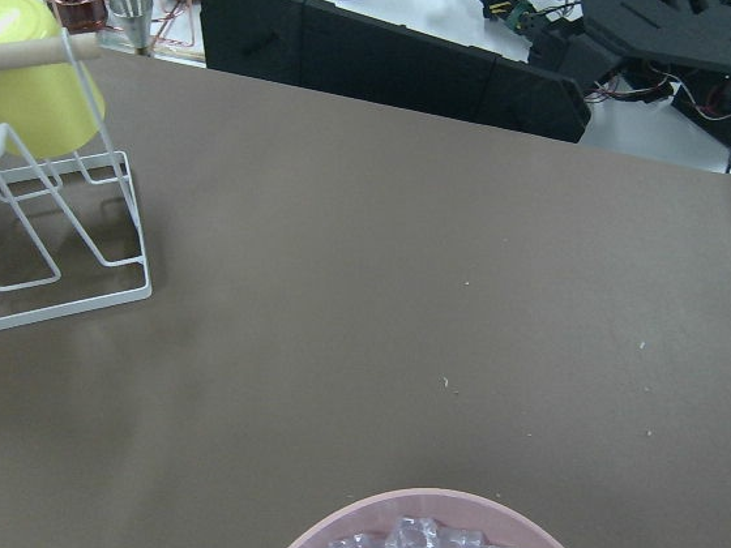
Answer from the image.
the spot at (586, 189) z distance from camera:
54.7 centimeters
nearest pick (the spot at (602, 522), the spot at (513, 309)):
the spot at (602, 522)
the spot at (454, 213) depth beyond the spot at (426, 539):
18.7 centimeters
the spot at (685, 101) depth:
73.9 centimeters
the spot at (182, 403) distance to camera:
41.3 centimeters
